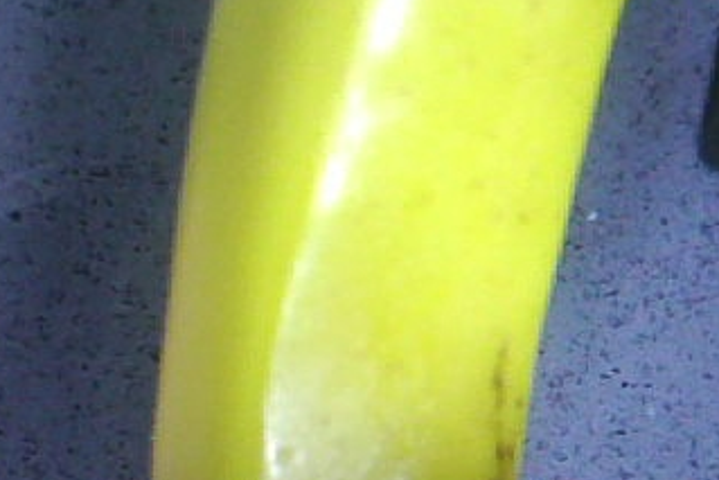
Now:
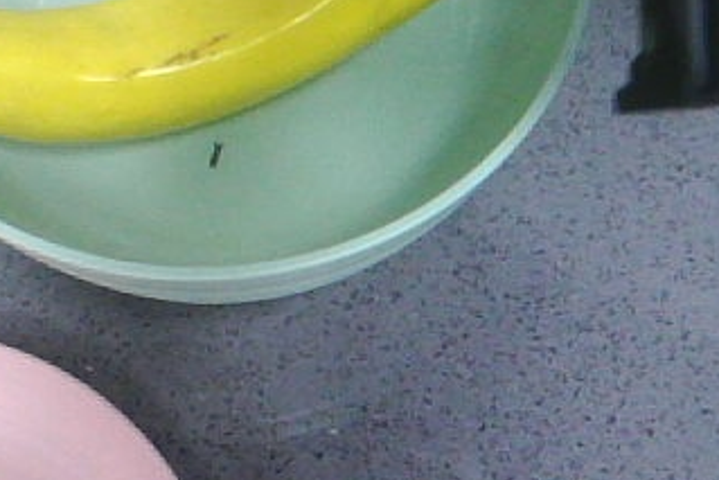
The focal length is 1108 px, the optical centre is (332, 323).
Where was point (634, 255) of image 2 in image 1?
out of view
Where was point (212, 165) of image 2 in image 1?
out of view
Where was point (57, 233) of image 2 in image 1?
out of view
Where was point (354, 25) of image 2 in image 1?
out of view
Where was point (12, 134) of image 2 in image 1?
out of view
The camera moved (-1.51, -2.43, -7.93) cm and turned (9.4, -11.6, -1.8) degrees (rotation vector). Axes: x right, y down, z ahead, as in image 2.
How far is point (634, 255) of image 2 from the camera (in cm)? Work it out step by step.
In image 1: out of view, so can't triangulate
Estimated depth ≈ 36.8 cm
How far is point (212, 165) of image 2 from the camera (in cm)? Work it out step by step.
In image 1: out of view, so can't triangulate
Estimated depth ≈ 35.7 cm
